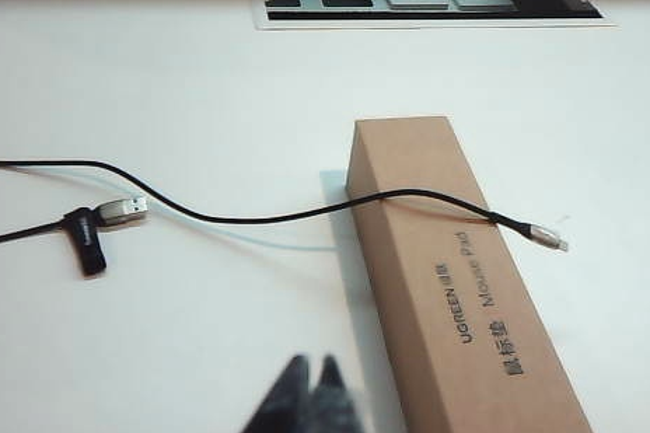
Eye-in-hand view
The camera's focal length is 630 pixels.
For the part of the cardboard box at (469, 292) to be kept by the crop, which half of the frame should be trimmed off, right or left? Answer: Left.
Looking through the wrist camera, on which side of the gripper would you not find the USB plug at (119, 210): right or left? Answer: Right.
